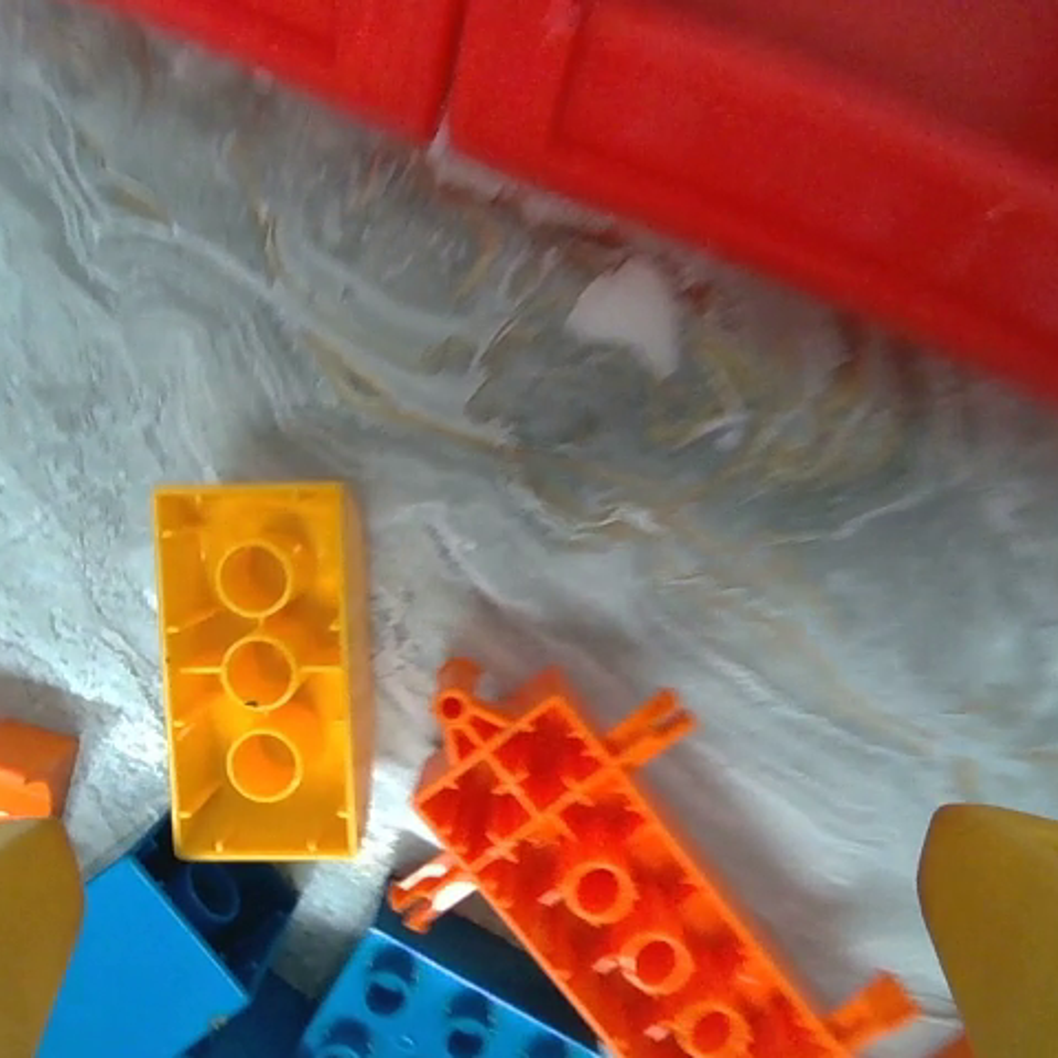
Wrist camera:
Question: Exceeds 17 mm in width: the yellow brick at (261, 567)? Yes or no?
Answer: yes

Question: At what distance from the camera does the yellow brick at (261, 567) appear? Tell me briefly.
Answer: Seen from the camera, the yellow brick at (261, 567) lies at a depth of 146 mm.

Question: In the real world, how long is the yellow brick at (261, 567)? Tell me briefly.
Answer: A ruler laid along the yellow brick at (261, 567) would read about 63 mm.

